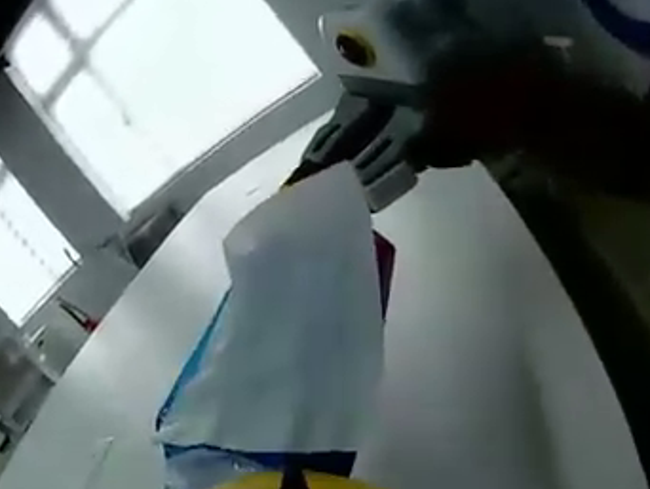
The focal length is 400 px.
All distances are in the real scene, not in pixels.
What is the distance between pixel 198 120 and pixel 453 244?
2.370m

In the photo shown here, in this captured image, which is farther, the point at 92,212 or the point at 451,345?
the point at 92,212

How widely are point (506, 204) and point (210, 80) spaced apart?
229.6 cm

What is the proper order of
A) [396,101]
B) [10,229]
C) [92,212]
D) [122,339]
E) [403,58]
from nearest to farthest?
[403,58]
[396,101]
[122,339]
[92,212]
[10,229]

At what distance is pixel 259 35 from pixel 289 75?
0.303m

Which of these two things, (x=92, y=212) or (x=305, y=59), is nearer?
(x=305, y=59)

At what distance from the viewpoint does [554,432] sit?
178 mm

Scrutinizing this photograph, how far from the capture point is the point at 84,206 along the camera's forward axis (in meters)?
2.825

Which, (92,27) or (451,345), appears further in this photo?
(92,27)

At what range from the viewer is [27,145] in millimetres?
2583

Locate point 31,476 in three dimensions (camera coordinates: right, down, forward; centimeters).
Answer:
(-58.4, 44.6, 54.1)

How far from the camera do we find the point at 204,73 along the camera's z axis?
2.242 m

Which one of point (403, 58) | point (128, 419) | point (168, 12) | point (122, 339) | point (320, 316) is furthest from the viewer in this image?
point (168, 12)

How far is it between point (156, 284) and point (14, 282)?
384.9 cm

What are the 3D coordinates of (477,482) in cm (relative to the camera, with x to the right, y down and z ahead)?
(8.7, 12.8, 18.3)

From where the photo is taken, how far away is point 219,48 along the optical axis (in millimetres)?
2155

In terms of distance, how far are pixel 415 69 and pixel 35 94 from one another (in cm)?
336.4

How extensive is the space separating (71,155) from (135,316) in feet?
7.786

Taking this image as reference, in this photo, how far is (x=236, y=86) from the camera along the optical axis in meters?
2.273

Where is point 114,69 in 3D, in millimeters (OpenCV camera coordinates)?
(-1381, -1218, 2272)

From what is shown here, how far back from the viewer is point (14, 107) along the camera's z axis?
2.406 meters

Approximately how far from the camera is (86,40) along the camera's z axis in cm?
216.4

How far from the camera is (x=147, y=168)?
8.687 feet
